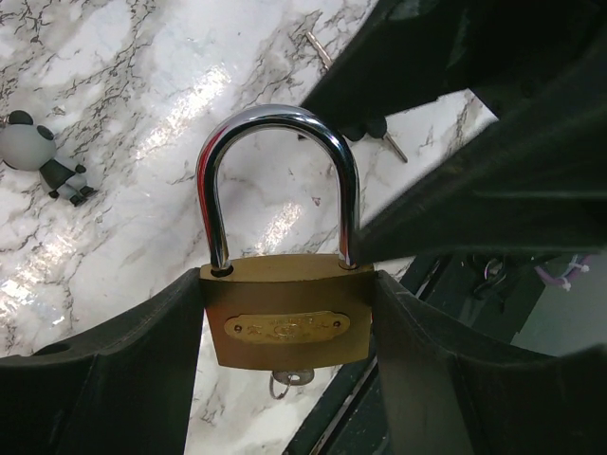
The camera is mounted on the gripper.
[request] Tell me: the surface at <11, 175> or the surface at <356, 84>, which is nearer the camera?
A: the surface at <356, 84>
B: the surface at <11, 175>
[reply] A
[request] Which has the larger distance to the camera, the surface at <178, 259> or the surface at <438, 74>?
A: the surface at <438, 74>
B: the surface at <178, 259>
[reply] B
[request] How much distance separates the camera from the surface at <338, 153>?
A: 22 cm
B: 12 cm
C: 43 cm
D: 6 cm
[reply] B
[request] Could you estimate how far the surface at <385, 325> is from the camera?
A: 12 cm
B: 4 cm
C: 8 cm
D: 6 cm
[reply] A
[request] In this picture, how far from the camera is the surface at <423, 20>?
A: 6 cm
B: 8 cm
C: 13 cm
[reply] C
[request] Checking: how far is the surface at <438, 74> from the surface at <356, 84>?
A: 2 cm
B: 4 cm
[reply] B
